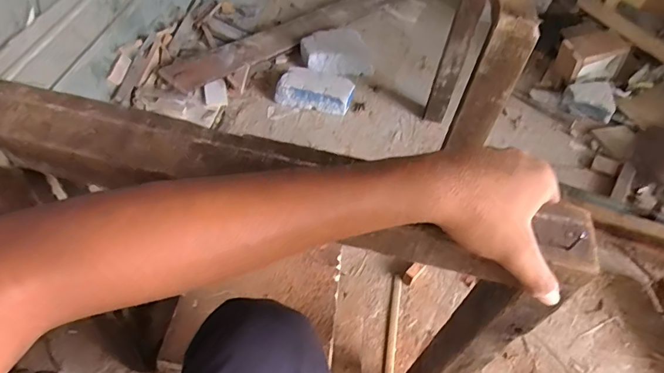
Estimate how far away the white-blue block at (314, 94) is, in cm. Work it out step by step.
Edges: (277, 83), (351, 99)
Physical size: about 21.9 cm
Size in pixels = sqrt((351 - 277)^2 + (99 - 83)^2) = 76 px
Focal length: about 440 px
Depth = focal length * physical size / size in pixels = 440 * 21.9 / 76 = 126.8 cm
